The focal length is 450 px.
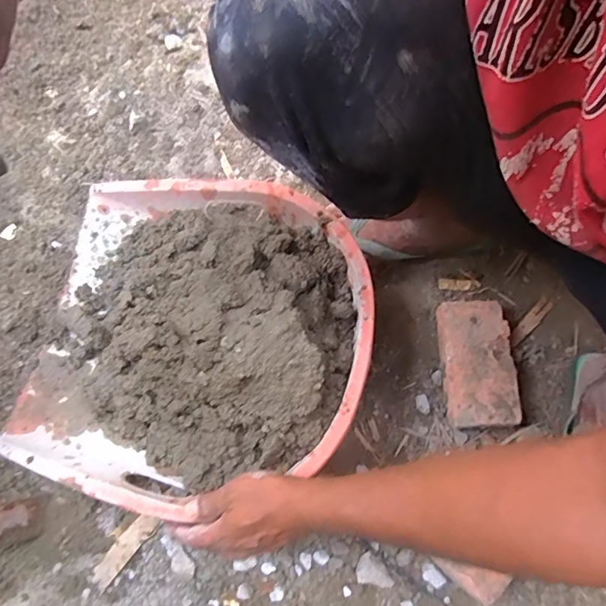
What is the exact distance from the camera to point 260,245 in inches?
22.12

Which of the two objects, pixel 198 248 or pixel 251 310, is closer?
pixel 251 310

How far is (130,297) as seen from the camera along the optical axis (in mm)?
532

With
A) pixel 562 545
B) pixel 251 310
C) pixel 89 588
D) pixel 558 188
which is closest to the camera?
pixel 562 545

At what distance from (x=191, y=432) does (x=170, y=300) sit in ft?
0.515

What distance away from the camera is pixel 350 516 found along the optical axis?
356mm

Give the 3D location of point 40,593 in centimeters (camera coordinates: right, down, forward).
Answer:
(-32.2, 35.6, 50.5)

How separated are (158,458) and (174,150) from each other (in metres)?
0.451

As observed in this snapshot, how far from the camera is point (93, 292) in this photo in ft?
2.024

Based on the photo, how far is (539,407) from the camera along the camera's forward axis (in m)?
0.614

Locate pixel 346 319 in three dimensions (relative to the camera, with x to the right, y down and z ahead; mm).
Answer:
(50, 22, 531)

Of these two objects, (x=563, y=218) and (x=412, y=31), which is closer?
(x=412, y=31)

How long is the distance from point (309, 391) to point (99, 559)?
0.369 meters

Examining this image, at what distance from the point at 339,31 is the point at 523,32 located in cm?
9.3

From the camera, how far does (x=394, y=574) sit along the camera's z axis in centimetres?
54.8

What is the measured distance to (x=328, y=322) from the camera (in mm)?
519

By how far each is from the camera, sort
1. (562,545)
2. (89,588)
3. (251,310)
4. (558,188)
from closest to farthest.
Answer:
(562,545) → (558,188) → (251,310) → (89,588)

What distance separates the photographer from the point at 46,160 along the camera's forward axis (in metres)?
0.677

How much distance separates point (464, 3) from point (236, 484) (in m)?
0.398

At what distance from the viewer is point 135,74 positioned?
727mm

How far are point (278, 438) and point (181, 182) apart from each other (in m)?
0.361

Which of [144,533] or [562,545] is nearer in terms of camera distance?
[562,545]

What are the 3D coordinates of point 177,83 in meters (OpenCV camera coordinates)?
(-0.198, -0.340, 0.726)
